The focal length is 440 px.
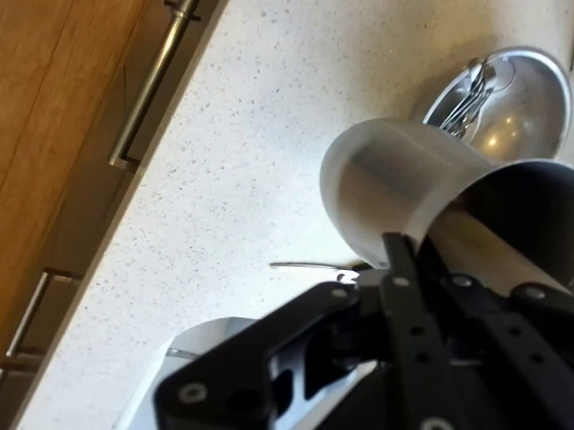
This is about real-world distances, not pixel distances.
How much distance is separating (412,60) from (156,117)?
262 mm

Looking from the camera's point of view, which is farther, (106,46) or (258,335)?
(106,46)

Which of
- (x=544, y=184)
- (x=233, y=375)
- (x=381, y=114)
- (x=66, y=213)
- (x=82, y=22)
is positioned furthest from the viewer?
(x=66, y=213)

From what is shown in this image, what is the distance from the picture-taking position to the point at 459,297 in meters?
0.116

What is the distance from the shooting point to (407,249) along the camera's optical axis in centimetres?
14.7

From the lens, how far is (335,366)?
0.122m

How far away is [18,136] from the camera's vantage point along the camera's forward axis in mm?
1253

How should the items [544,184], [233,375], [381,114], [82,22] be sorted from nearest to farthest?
[233,375] < [544,184] < [381,114] < [82,22]

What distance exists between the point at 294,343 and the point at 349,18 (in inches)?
14.37

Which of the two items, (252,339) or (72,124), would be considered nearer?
(252,339)

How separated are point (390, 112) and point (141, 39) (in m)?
0.975

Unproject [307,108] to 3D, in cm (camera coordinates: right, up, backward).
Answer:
(2.1, 10.4, -42.6)

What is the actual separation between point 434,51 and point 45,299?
2.149ft

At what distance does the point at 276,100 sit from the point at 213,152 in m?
0.077

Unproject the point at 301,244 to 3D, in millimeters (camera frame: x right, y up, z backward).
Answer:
(18, -35, -511)

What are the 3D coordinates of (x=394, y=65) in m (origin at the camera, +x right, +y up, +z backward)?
(0.107, 0.150, -0.431)

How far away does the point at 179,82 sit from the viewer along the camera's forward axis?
16.32 inches

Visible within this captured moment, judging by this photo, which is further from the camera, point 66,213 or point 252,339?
point 66,213

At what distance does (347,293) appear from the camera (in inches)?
4.64

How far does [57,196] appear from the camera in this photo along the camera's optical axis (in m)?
1.362

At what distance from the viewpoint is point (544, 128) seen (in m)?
0.465

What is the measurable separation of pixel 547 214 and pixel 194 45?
317 millimetres

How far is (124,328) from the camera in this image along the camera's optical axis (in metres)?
0.496
